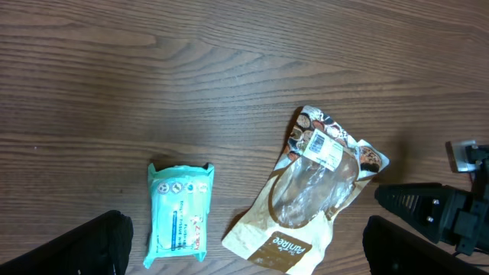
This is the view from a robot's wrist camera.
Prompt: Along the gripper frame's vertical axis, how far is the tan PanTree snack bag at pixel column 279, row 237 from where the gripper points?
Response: Down 0.191 metres

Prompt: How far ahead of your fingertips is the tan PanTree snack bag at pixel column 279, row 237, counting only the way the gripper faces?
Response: Around 0.168 metres

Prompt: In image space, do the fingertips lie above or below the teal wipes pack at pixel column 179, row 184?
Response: Below

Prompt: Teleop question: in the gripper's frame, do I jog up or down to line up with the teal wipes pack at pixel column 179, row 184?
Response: Down

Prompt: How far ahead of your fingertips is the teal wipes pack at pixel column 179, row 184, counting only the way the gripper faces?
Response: Around 0.167 metres

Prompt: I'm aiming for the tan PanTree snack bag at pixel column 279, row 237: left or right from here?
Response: Right

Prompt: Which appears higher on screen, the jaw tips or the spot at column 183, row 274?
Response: The jaw tips

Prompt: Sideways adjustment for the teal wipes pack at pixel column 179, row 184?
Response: Left 0.078 metres

